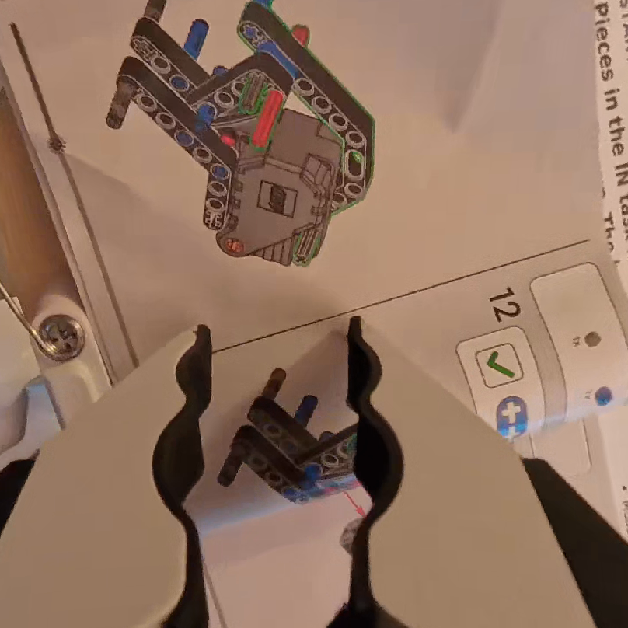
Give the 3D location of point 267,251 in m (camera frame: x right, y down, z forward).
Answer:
(-0.012, -0.013, 0.147)

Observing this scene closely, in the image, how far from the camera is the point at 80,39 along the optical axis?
14.3 cm

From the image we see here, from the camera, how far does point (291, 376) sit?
0.15 metres

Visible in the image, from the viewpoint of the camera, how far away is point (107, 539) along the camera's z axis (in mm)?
75

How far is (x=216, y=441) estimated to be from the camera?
146mm

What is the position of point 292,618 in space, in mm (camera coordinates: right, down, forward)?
(-7, 88, 169)

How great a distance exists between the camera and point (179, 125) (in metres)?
0.14

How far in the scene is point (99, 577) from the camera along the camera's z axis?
69 millimetres

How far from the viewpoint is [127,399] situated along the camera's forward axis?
10.2 centimetres

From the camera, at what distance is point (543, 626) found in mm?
67

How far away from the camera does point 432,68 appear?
145 millimetres
